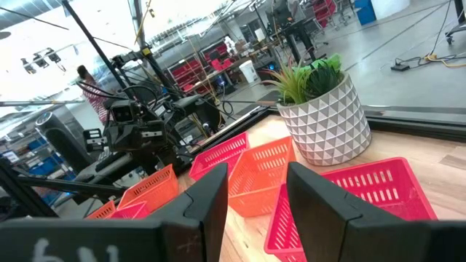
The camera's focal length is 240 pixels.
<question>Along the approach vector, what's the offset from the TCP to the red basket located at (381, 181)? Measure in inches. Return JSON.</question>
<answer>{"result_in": 5.6}</answer>
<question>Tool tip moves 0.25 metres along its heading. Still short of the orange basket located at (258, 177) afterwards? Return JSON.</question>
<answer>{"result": true}</answer>
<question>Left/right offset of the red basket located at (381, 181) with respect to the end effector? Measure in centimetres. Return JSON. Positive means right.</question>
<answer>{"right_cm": 16.3}</answer>
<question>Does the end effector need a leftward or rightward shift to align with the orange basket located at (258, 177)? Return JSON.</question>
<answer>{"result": "right"}</answer>
